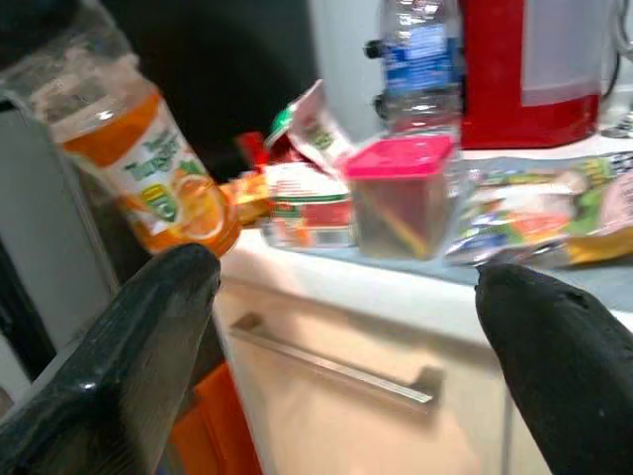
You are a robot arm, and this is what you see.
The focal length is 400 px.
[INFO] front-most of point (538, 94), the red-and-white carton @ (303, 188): red-and-white carton @ (303, 188)
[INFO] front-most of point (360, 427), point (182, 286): point (182, 286)
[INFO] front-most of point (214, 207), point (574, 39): point (214, 207)
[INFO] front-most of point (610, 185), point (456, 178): point (610, 185)
